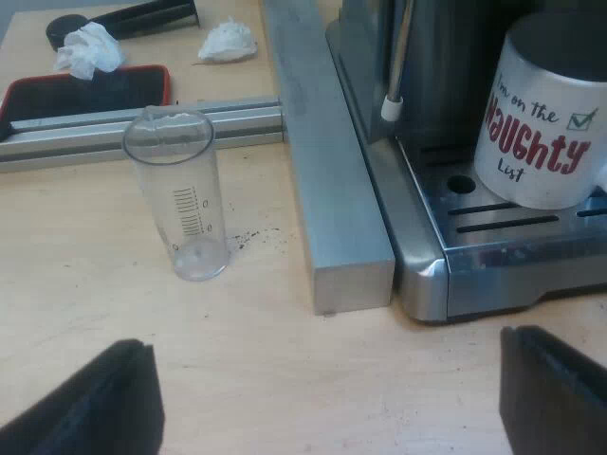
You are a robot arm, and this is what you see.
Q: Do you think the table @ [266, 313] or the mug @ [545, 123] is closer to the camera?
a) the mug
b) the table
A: a)
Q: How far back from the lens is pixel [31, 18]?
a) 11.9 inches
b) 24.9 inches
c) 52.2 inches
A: b)
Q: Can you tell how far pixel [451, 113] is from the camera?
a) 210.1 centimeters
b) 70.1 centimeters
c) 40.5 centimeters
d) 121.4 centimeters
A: c)
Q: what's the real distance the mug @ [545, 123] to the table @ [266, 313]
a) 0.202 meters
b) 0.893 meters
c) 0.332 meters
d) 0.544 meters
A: a)
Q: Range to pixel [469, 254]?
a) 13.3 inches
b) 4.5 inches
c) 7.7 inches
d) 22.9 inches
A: a)
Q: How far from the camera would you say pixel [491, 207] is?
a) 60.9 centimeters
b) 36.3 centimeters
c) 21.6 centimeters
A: b)
